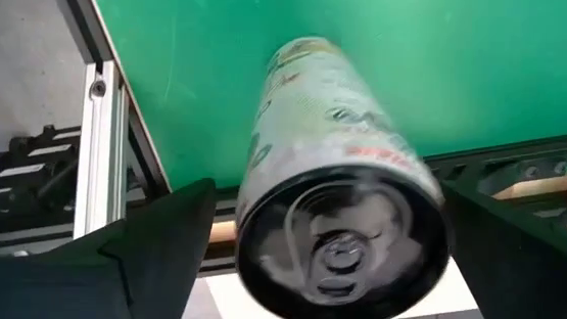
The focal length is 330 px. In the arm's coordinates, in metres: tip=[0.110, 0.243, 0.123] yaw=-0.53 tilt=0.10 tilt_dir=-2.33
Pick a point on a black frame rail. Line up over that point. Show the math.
Black frame rail: at (80, 7)
Spot straight below the gripper: (327, 192)
Gap right in the picture ≈ -0.140 m
Gap up in the picture ≈ 0.048 m
Picture right, in the arm's axes = (cos(yaw), sin(yaw)) = (cos(-0.53), sin(-0.53)) = (0.863, -0.506)
Picture up, in the arm's axes = (-sin(yaw), cos(yaw)) = (0.506, 0.863)
Move = gap right · picture right + gap up · picture up = -0.140 · (0.863, -0.506) + 0.048 · (0.506, 0.863) = (-0.097, 0.112) m
New position = tip + move = (0.110, 0.243) + (-0.097, 0.112) = (0.013, 0.355) m
Distance to move = √((-0.097)² + 0.112²) = 0.148 m
Lined up already (within 0.02 m)? 0.148 ≥ 0.02, so no
